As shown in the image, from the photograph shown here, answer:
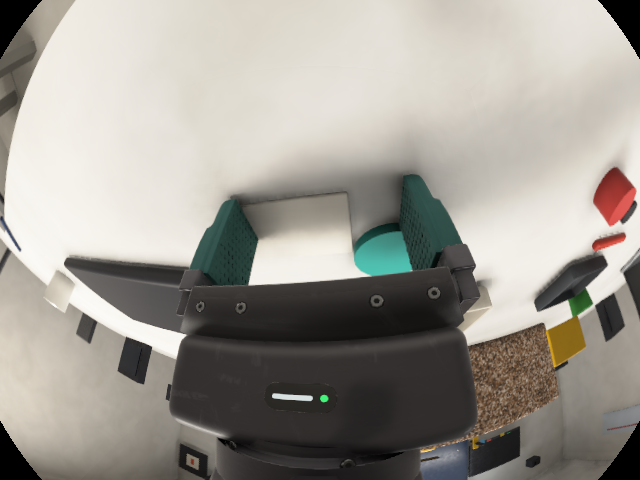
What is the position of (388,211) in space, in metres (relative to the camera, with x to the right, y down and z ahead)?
(0.042, -0.018, 0.131)

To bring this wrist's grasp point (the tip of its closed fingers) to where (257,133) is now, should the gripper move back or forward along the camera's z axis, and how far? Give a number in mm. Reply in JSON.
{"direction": "back", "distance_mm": 35}

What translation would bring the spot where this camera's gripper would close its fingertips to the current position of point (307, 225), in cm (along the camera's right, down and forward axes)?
(-0.9, 0.9, 0.9)

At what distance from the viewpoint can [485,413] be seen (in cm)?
36.2

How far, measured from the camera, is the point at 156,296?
0.700ft

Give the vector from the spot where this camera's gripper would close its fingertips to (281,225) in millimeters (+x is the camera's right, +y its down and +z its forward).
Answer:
(-25, 9, 10)

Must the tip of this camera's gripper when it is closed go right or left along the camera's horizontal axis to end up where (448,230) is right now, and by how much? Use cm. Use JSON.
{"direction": "right", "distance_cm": 5.1}

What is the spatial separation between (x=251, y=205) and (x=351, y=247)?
0.074 m

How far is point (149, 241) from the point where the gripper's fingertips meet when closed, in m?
0.165

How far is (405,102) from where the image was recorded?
80 millimetres

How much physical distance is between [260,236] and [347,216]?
6.1 centimetres

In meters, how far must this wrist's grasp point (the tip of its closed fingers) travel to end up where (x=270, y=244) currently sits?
0.049

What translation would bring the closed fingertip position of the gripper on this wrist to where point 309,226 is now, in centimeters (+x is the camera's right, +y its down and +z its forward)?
(-0.7, 0.9, 1.0)

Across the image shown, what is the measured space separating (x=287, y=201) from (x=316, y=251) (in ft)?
0.161

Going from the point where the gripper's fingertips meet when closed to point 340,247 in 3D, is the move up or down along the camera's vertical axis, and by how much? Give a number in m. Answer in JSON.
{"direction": "down", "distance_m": 0.023}

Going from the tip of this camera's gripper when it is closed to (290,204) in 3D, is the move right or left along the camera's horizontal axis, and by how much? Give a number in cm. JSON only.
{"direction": "left", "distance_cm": 1.8}

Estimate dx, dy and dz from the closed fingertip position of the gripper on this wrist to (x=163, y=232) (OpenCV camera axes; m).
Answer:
(-0.132, 0.012, 0.024)

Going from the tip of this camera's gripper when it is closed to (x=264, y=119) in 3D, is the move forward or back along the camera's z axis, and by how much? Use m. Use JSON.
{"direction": "back", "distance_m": 0.041}

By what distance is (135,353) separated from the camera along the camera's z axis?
1223 mm

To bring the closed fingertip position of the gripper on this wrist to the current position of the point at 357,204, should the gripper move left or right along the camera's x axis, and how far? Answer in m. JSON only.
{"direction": "right", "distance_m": 0.021}
